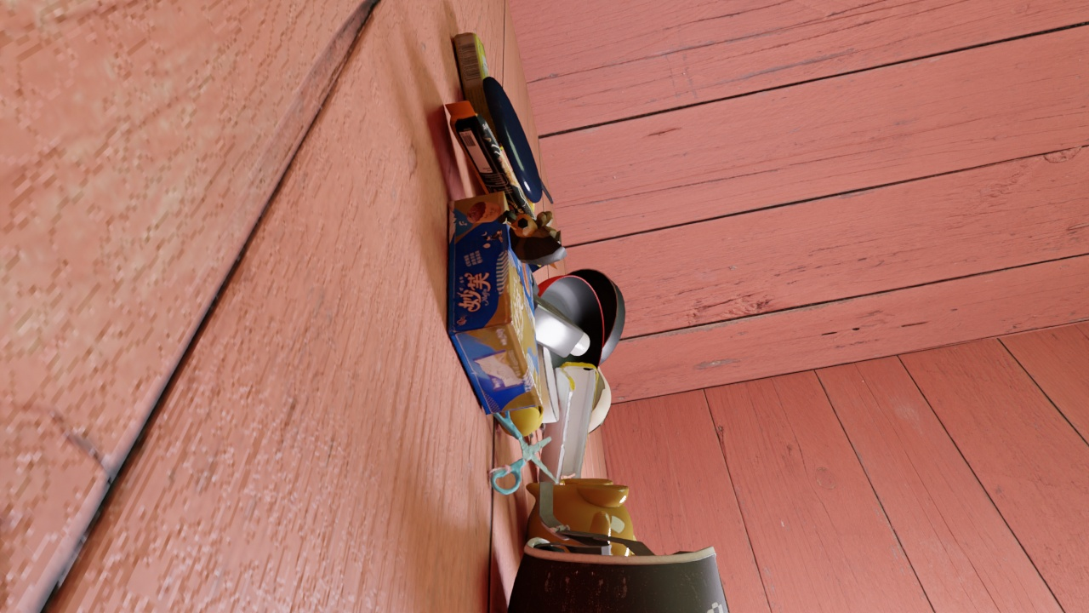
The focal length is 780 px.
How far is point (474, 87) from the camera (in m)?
1.223
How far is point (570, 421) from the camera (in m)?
1.159
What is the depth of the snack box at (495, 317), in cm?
88.9
